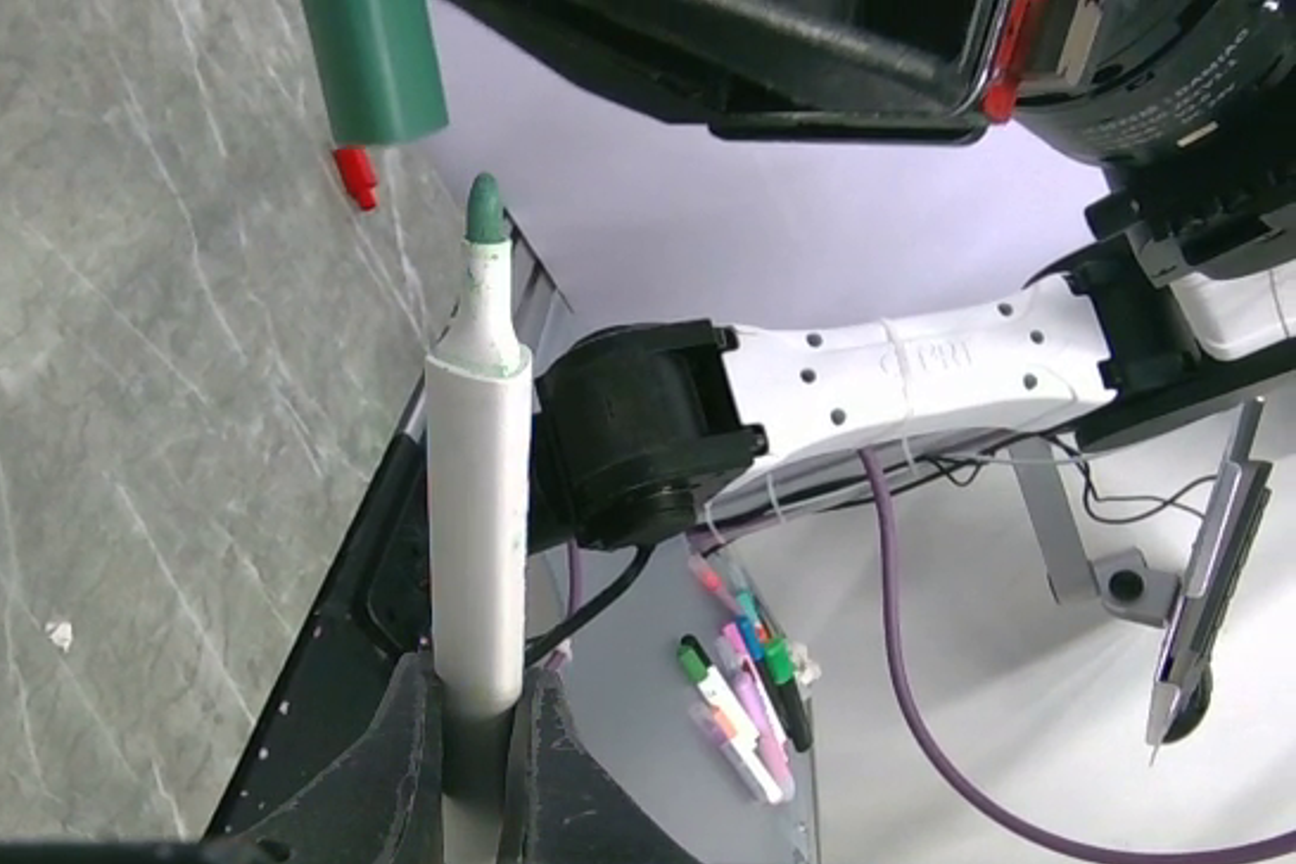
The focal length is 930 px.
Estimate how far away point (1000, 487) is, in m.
0.86
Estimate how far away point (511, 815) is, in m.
0.09
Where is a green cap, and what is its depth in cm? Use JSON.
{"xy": [376, 46], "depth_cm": 9.2}
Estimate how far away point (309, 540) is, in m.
0.38
